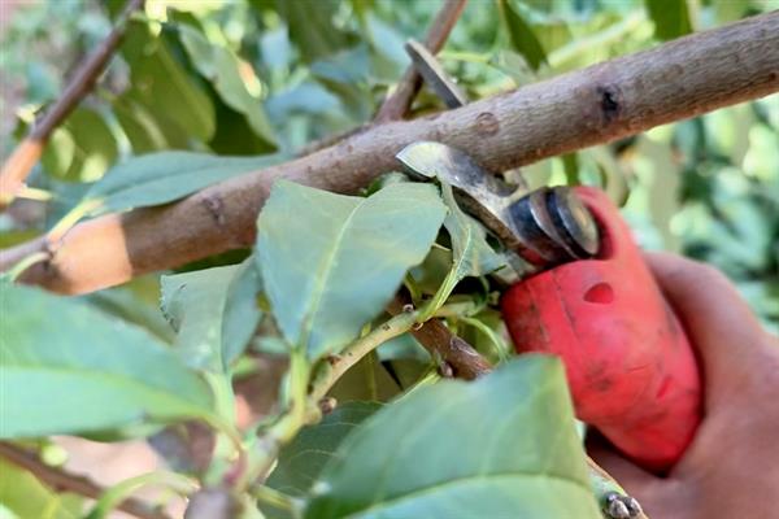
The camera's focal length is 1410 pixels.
<question>hey which is further back, the small twig at (358, 353) or the green leaf at (166, 178)</question>
<answer>The green leaf.</answer>
<question>What depth does the camera see the spot at pixel (99, 334) at?</question>
<answer>Roughly 43.4 cm.</answer>
<question>From the camera, how far is the spot at pixel (233, 209)?</question>
<answer>Roughly 65.5 cm.</answer>
